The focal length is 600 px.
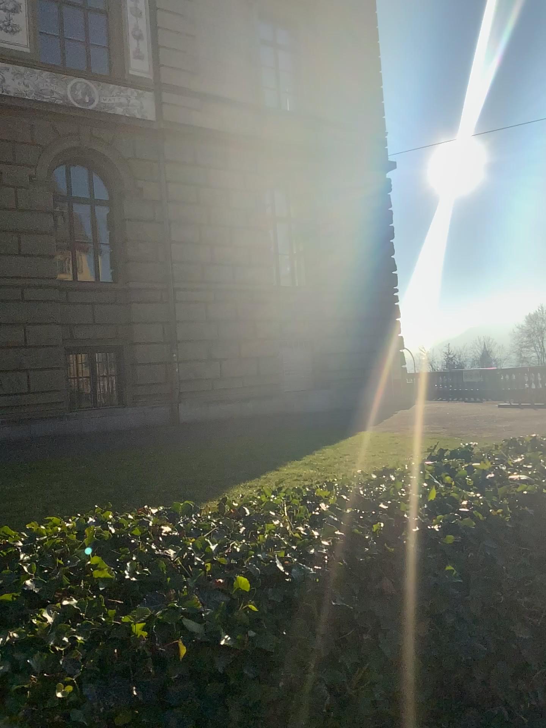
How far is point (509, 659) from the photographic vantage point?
60.4 inches

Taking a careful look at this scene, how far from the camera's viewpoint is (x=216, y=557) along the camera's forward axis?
1485 millimetres

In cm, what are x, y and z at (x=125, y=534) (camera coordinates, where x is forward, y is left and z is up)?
(160, 39, -47)

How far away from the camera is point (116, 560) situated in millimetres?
1455

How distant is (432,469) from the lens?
229 cm

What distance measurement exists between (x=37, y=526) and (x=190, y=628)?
628 millimetres

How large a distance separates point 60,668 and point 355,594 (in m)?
0.71

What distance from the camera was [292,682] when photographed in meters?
1.20

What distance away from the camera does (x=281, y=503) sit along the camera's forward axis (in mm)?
1864

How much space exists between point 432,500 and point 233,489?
2.25 feet

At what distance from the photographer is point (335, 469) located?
8.09ft

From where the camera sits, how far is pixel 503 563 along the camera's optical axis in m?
1.70

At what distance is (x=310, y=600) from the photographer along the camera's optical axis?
4.58 ft

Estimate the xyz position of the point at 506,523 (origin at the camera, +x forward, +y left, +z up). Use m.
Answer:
(1.81, -0.71, -0.50)

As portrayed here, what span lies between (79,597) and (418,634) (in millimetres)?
788

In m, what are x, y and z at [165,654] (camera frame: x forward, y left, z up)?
(1.16, 0.21, -0.57)
